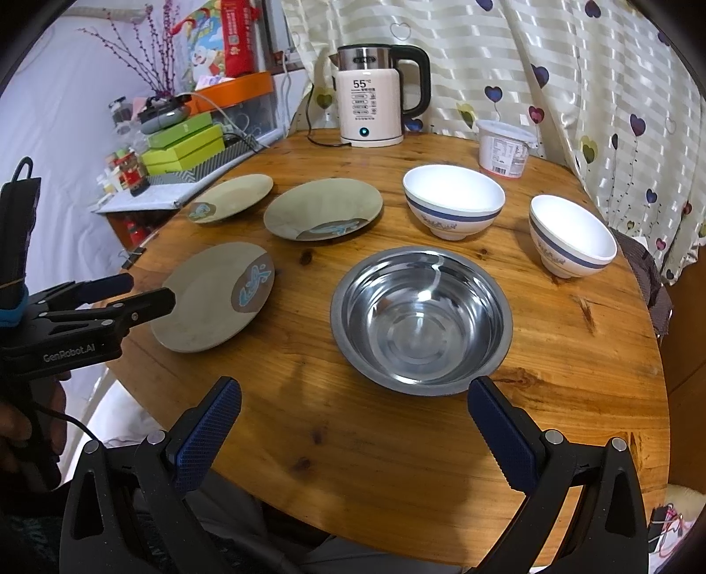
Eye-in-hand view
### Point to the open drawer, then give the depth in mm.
I can't tell, because I don't see any open drawer.

### Can you see the steel bowl?
yes

### At which pixel can you see the white plastic tub, and how far away, in mm?
x=505, y=148, 353 millimeters

